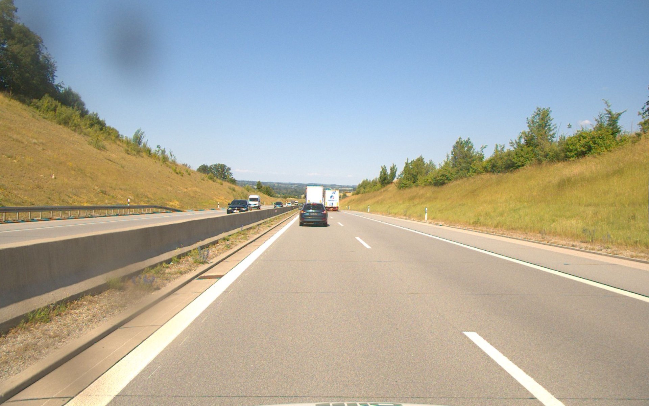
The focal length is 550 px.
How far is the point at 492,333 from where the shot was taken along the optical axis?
21.6 ft

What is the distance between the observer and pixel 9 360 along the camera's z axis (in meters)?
5.12

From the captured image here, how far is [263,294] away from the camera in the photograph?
9001 mm

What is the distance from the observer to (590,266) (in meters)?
13.6

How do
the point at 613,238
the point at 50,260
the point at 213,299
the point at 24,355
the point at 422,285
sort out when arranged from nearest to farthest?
the point at 24,355
the point at 50,260
the point at 213,299
the point at 422,285
the point at 613,238

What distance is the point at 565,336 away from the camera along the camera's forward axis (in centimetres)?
639

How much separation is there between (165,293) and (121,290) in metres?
0.70

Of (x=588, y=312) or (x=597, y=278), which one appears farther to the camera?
(x=597, y=278)

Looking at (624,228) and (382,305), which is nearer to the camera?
(382,305)

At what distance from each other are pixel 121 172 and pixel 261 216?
49043mm

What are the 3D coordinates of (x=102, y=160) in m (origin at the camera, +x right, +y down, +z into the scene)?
(-32.73, -5.43, 78.63)

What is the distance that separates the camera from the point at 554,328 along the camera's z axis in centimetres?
681

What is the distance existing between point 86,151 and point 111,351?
8032 cm

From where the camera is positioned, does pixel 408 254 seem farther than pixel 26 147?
No

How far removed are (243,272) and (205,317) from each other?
4.66 m

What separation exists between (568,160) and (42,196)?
3920 cm

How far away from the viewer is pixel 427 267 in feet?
43.1

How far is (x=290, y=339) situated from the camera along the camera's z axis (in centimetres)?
610

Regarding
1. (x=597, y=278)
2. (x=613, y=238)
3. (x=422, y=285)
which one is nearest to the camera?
(x=422, y=285)

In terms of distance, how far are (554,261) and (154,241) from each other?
34.1 ft

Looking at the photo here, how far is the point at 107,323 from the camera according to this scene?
6727mm

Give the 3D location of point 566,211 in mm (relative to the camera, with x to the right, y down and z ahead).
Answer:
(12079, 561, 27872)

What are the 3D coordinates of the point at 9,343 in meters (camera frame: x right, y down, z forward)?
(-3.31, 1.41, 5.63)
